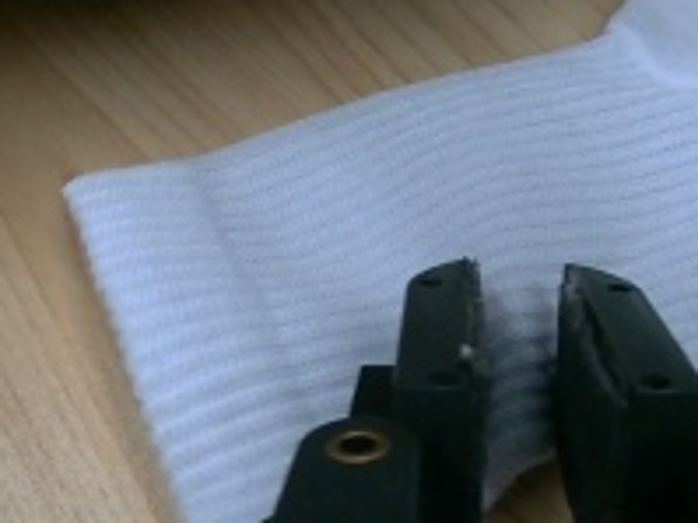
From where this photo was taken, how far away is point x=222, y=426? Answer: ~3.8 inches
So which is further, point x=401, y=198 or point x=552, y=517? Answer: point x=401, y=198
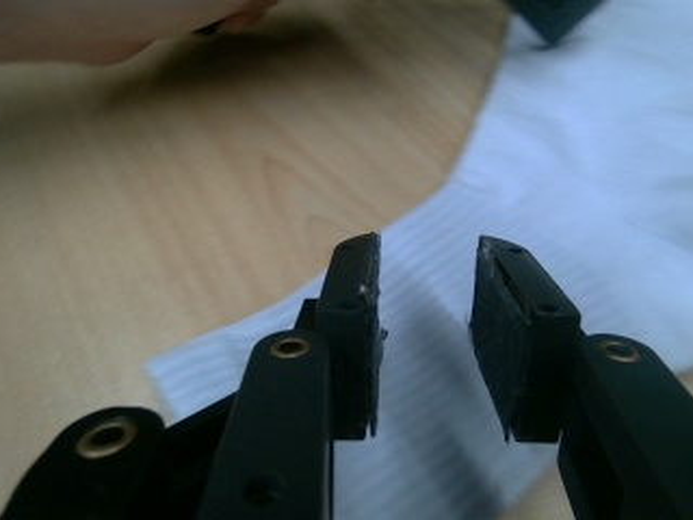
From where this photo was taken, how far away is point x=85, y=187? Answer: ~6.7 inches
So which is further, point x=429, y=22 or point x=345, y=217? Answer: point x=429, y=22
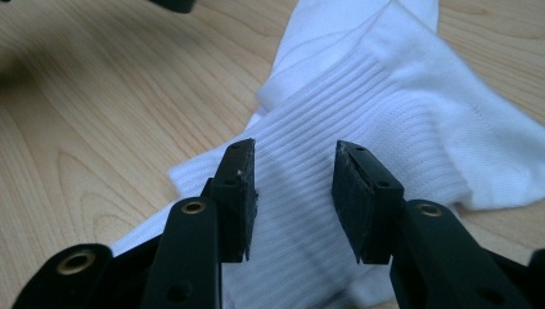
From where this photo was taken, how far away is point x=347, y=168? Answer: ~3.3 inches
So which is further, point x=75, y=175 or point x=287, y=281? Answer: point x=75, y=175
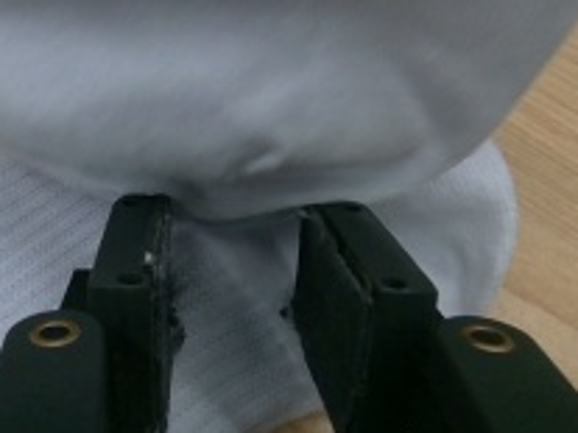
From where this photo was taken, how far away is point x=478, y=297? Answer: ~4.2 inches
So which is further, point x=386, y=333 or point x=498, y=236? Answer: point x=498, y=236
